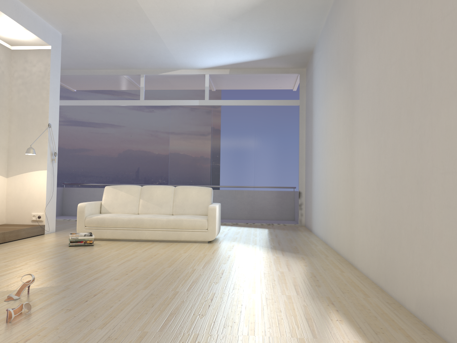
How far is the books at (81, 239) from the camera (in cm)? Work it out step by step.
Endpoints: (69, 239), (94, 239)
True size: about 35.2 cm
Size in the image = 94 - 69 = 25 px
Focal length: about 400 px
Depth = focal length * true size / size in the image = 400 * 35.2 / 25 = 563.2 cm
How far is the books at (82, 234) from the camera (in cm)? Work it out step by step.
Endpoints: (69, 234), (92, 234)
True size: about 32.9 cm
Size in the image = 92 - 69 = 23 px
Depth = focal length * true size / size in the image = 400 * 32.9 / 23 = 572.2 cm
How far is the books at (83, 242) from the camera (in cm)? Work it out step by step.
Endpoints: (69, 242), (93, 242)
True size: about 34.9 cm
Size in the image = 93 - 69 = 24 px
Depth = focal length * true size / size in the image = 400 * 34.9 / 24 = 581.7 cm
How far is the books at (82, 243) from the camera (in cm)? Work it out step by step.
Endpoints: (68, 243), (93, 243)
True size: about 35.3 cm
Size in the image = 93 - 68 = 25 px
Depth = focal length * true size / size in the image = 400 * 35.3 / 25 = 564.8 cm
